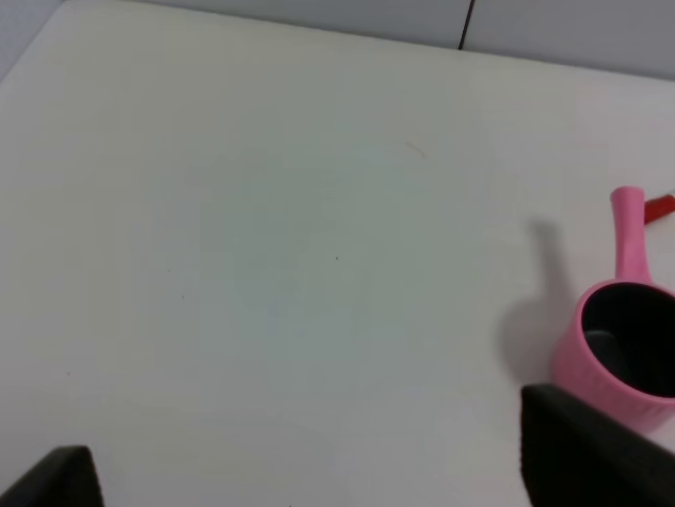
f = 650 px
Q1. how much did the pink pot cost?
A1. Can't tell its price from the photo.

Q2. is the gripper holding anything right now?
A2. No, the jaws are open with nothing held between them.

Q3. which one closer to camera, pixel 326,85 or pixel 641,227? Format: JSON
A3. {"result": "pixel 641,227"}

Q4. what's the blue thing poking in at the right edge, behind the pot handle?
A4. It's red, not blue.

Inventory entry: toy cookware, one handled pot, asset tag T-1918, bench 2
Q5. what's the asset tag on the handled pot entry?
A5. T-1918

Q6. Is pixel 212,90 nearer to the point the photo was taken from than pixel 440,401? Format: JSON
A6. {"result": false}

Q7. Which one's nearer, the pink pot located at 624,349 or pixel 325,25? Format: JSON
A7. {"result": "pink pot located at 624,349"}

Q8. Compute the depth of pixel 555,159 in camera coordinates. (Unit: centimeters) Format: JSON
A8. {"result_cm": 60.0}

